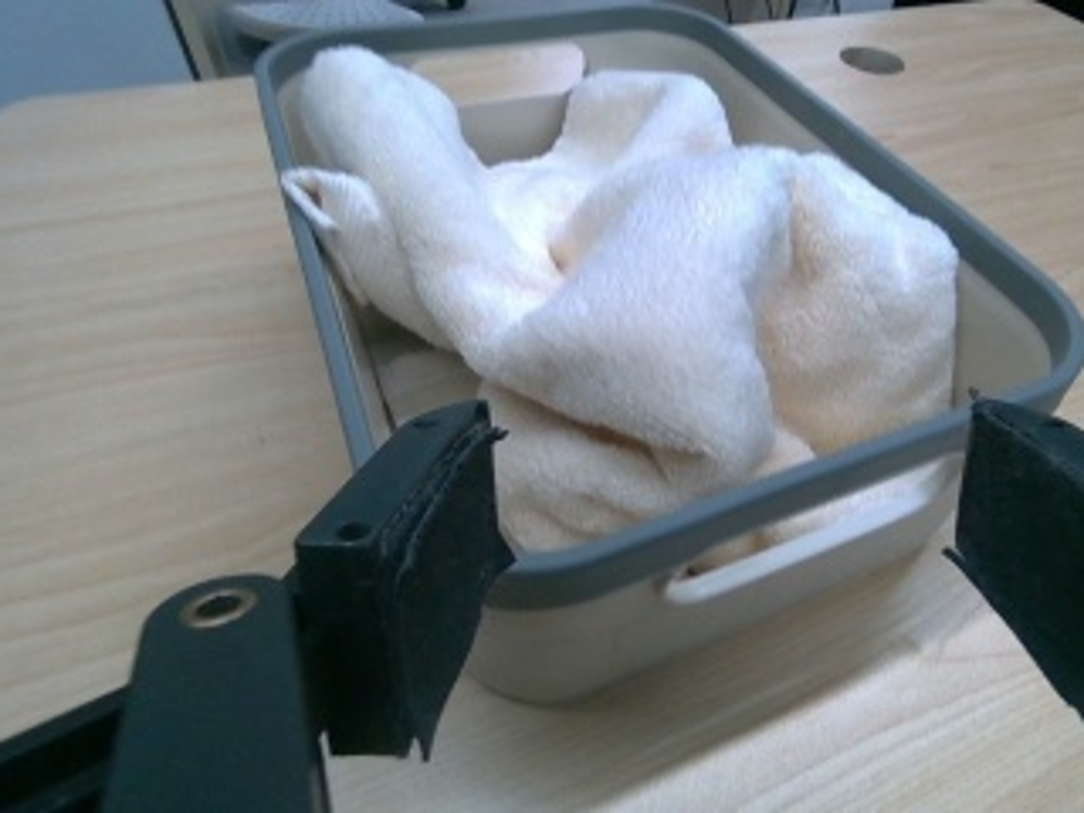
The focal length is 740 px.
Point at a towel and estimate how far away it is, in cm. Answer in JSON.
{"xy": [685, 296], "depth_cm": 17.7}
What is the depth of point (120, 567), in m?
0.22
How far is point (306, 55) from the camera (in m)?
0.29
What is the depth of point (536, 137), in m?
0.35
